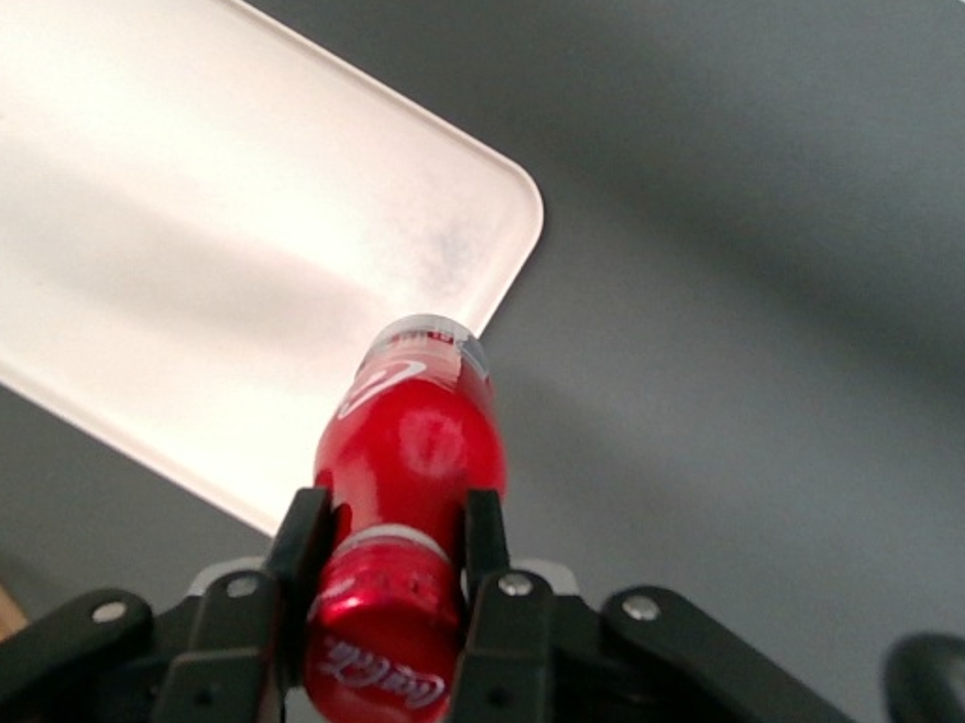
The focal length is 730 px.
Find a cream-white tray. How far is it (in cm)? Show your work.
Location: (105, 182)
Opposite edges: (43, 405), (272, 21)
Size in pixels = sqrt((272 - 43)^2 + (405 - 21)^2) = 447 px
Physical size ≈ 27.0 cm
Depth = focal length * physical size / size in pixels = 730 * 27.0 / 447 = 44.1 cm
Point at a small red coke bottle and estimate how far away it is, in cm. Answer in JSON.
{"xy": [409, 441], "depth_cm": 15.9}
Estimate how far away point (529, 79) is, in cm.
41.4
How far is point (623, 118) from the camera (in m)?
0.417
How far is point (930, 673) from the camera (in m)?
0.457
